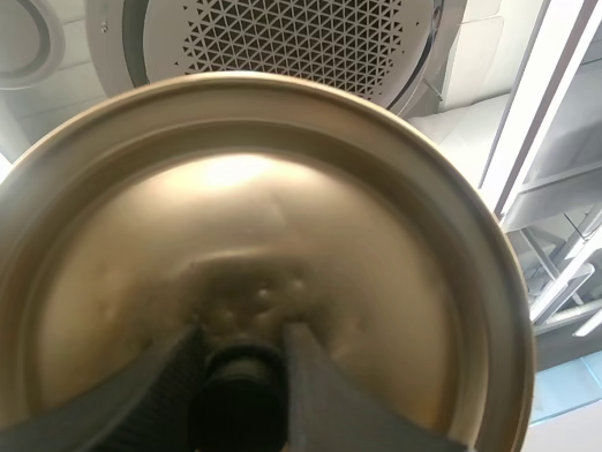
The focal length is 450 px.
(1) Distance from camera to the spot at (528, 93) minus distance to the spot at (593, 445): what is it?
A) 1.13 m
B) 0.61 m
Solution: A) 1.13 m
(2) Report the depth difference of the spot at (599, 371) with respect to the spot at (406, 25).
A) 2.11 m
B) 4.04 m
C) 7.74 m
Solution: B) 4.04 m
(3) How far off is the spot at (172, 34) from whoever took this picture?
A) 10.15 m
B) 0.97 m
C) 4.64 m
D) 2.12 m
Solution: B) 0.97 m
